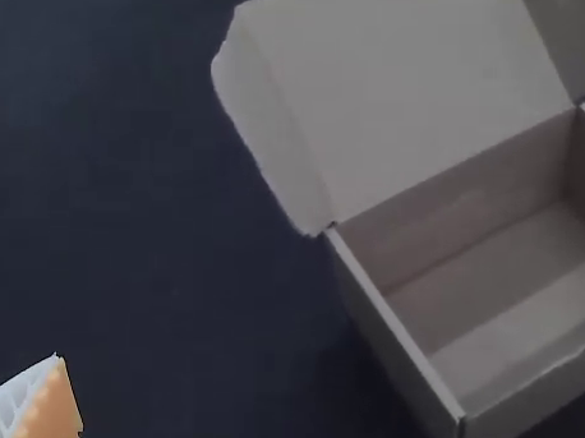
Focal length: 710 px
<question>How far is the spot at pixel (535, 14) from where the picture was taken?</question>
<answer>374 millimetres from the camera.</answer>
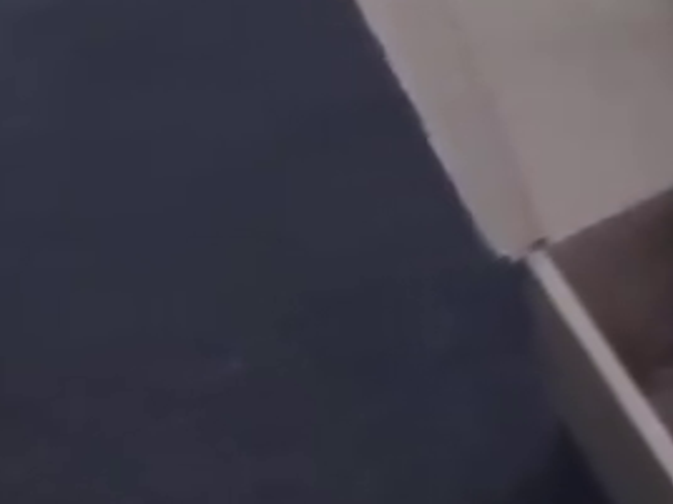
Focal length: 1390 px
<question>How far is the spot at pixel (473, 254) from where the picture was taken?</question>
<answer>503 millimetres from the camera.</answer>
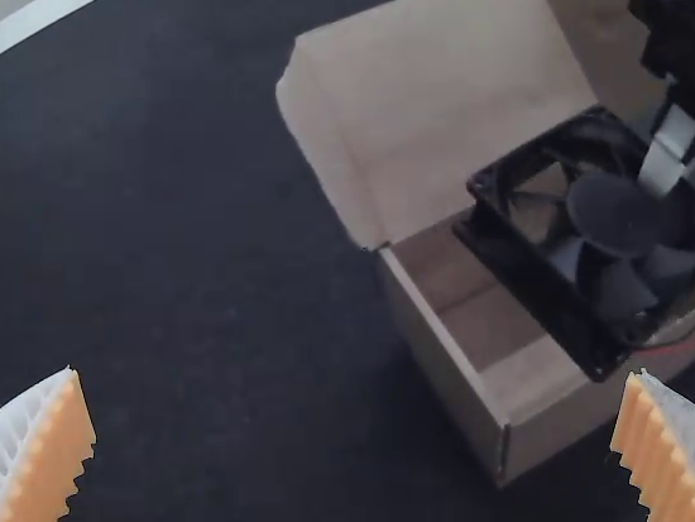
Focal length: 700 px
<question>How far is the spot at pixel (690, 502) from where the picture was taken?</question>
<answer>95 millimetres from the camera.</answer>
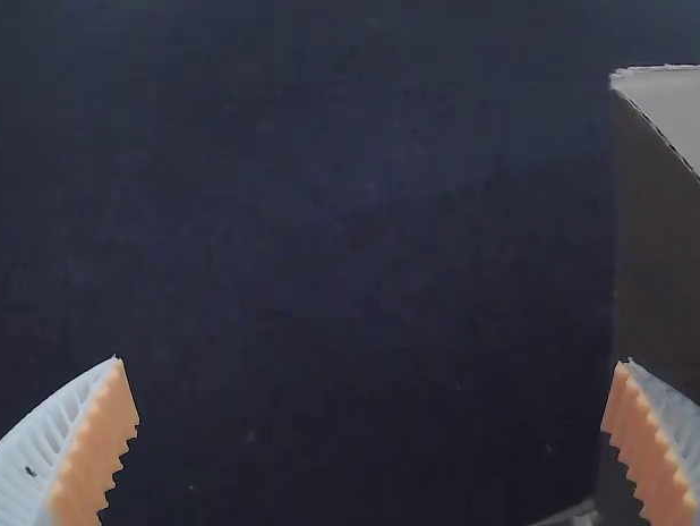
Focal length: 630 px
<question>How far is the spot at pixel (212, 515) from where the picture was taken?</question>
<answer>246 millimetres from the camera.</answer>
